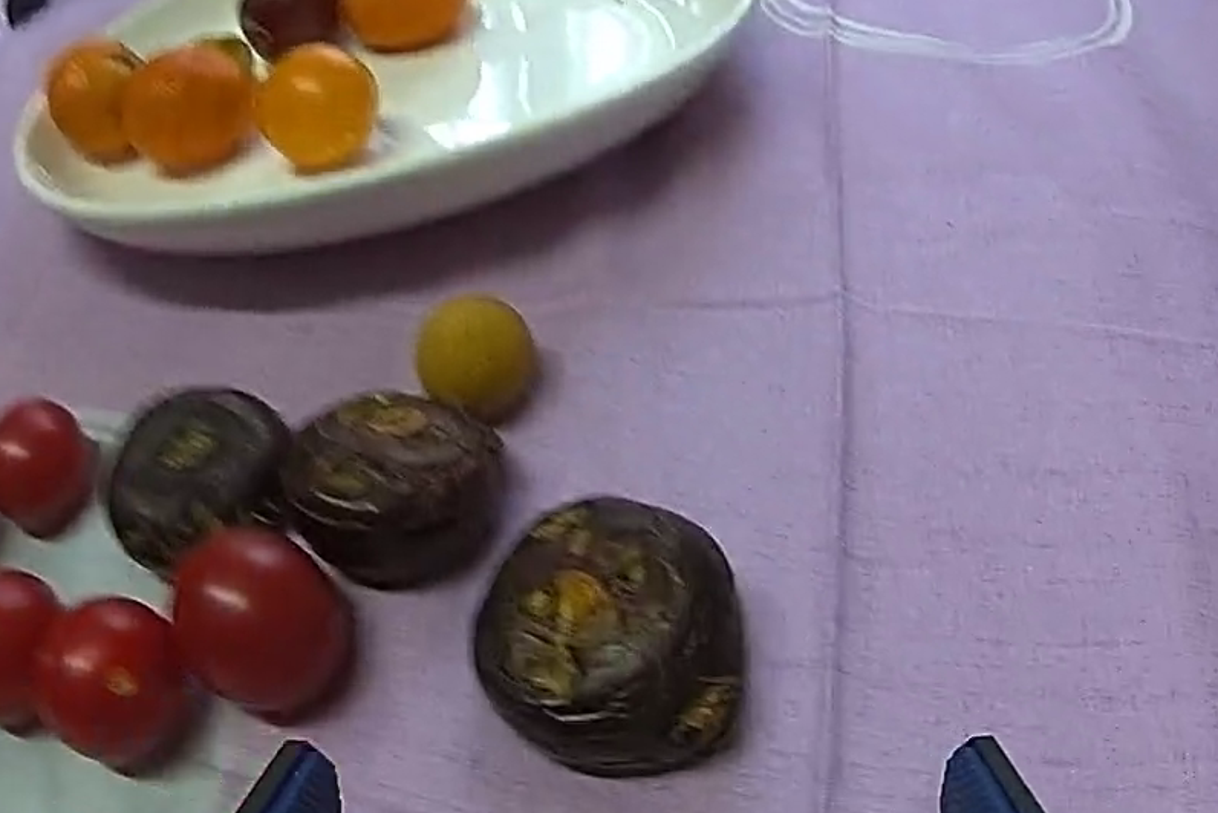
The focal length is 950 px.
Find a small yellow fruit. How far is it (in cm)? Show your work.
Position in the image: (472, 342)
Opposite edges: (421, 328), (532, 379)
Span in the image = √((532 - 421)² + (379 - 328)²) = 122 px
Actual span ≈ 2.6 cm
Depth = focal length × actual span / span in the image = 950 × 2.6 / 122 = 20.2 cm
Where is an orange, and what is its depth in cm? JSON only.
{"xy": [319, 100], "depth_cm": 23.6}
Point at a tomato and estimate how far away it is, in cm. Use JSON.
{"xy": [259, 619], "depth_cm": 14.5}
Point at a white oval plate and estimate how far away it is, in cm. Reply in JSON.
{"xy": [608, 3], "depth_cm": 31.7}
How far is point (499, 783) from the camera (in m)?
0.147
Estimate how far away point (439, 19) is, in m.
0.296
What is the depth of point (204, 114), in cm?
24.8
